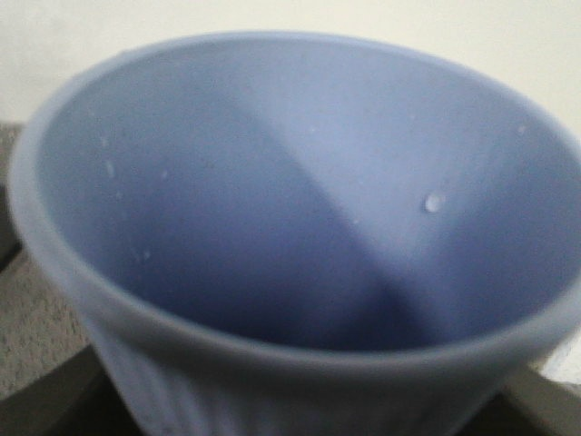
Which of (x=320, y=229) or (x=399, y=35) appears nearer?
(x=320, y=229)

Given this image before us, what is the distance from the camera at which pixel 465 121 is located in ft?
0.288

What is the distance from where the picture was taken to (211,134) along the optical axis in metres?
0.101

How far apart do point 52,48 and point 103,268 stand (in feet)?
1.209

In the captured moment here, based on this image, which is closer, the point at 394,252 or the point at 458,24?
the point at 394,252

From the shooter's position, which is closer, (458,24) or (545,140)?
(545,140)

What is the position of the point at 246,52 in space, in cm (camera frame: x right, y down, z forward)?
(-0.9, -3.3, 9.5)

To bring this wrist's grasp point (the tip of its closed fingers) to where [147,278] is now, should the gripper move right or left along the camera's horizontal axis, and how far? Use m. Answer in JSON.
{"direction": "left", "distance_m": 0.036}

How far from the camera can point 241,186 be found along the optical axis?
4.47 inches

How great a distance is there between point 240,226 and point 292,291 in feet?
0.097

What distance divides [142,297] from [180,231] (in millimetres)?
18

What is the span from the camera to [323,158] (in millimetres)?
109

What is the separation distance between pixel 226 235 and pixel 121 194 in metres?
0.037

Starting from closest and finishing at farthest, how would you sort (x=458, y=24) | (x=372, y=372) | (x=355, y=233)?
(x=372, y=372) < (x=355, y=233) < (x=458, y=24)

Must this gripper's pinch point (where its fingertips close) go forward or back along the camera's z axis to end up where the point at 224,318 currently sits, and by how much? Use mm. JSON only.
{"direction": "back", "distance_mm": 18}

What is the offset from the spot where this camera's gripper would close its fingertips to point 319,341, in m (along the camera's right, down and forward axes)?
(0.007, 0.009, 0.021)

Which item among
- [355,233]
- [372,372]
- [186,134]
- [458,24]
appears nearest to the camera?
[372,372]

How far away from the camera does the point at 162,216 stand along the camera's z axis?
0.339 feet

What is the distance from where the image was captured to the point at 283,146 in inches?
4.26

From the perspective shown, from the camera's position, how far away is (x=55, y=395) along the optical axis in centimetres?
6.3

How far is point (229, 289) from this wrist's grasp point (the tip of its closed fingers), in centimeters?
2.7

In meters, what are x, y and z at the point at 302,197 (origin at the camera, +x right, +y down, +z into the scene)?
(0.004, -0.003, 0.118)

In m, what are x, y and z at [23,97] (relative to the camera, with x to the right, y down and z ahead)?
(-0.245, -0.102, 0.417)

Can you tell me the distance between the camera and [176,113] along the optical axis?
0.308 feet

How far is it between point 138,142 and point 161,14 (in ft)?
0.989

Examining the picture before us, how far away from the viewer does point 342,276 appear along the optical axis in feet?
0.418
